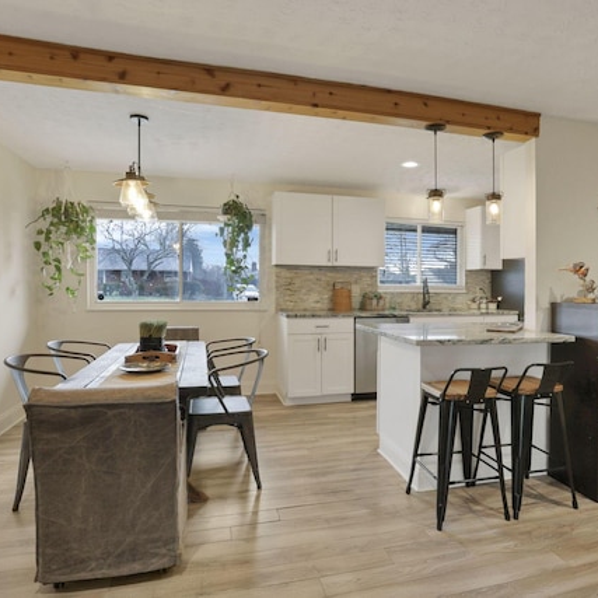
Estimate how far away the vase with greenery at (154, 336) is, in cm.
295.1
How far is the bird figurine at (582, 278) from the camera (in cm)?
294.5
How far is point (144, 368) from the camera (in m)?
2.486
